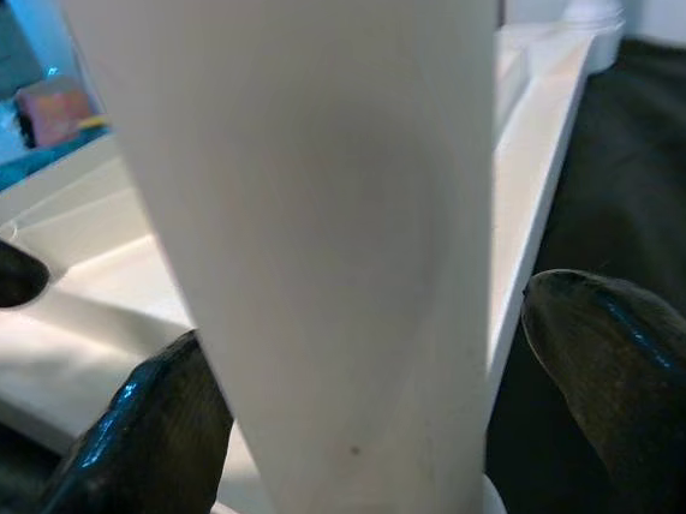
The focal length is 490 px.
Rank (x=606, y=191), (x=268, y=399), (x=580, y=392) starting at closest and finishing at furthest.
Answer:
(x=268, y=399) < (x=580, y=392) < (x=606, y=191)

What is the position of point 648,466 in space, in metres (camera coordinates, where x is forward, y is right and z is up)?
(0.064, 0.040, -0.028)

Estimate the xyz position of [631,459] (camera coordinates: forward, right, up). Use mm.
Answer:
(67, 40, -28)

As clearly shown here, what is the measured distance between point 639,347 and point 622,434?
0.013m

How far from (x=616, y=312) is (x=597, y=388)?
0.040 ft

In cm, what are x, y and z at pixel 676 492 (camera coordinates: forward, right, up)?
(6.1, 4.2, -3.0)

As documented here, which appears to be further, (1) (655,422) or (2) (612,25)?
(2) (612,25)

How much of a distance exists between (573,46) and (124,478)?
539 mm

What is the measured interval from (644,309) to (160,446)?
2.86 inches

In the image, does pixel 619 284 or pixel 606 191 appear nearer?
pixel 619 284

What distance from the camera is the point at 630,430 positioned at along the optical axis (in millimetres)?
67

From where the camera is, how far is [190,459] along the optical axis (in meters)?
0.073

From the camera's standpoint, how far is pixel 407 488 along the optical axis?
6.6 centimetres

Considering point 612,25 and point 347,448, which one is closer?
point 347,448

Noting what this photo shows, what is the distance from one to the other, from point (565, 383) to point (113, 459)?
73 mm

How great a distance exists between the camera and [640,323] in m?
0.069

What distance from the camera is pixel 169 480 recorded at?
0.222 feet

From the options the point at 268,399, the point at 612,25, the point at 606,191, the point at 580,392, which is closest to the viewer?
the point at 268,399

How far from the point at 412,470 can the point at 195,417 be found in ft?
0.110

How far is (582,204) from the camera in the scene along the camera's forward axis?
31.3cm

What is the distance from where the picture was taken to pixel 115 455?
2.35 inches

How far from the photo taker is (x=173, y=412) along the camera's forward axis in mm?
69

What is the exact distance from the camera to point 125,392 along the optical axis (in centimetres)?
6.8
